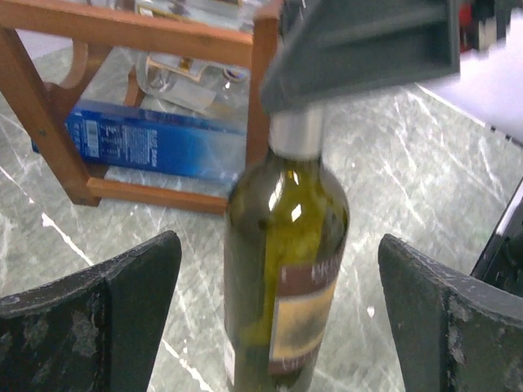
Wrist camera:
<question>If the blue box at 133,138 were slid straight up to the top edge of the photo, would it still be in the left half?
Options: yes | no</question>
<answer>yes</answer>
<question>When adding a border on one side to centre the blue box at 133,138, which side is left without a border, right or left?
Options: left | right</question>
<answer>right</answer>
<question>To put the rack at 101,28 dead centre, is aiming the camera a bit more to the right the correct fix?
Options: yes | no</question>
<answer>no</answer>
